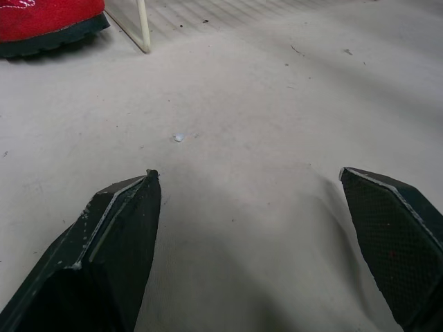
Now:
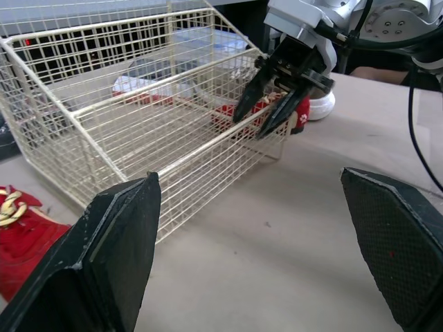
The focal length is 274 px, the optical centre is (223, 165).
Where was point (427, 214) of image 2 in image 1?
on the gripper
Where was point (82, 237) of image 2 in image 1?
on the gripper
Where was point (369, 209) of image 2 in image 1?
on the gripper
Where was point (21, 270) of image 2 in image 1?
out of view
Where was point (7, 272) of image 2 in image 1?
out of view
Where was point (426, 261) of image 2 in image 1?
on the gripper
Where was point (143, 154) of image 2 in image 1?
out of view
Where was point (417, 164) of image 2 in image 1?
out of view
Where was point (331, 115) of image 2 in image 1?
out of view
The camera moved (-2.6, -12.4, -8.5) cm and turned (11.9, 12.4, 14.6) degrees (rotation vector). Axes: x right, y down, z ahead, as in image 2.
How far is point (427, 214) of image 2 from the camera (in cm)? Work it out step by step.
In image 1: it moves with the camera, so can't triangulate
Depth: about 6.4 cm
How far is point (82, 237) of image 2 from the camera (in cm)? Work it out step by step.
In image 1: it moves with the camera, so can't triangulate
Depth: about 6.0 cm
